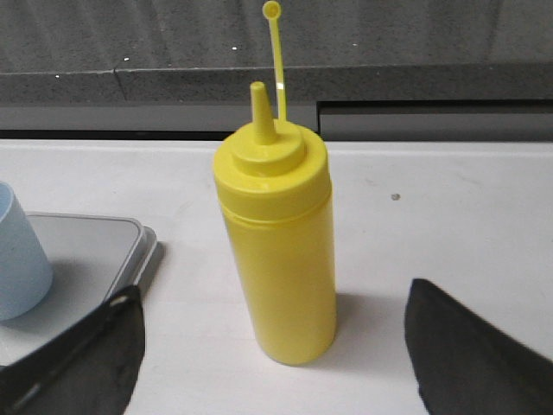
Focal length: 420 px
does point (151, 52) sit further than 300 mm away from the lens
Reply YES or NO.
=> YES
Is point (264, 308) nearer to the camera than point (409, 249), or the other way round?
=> Pretty sure it's point (264, 308).
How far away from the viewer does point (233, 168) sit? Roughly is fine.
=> It's roughly 208 mm from the lens.
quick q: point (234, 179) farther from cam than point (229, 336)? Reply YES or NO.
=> NO
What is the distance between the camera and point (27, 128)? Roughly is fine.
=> The depth is 579 mm.
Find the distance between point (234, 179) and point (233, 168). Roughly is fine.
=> Close to 8 mm.
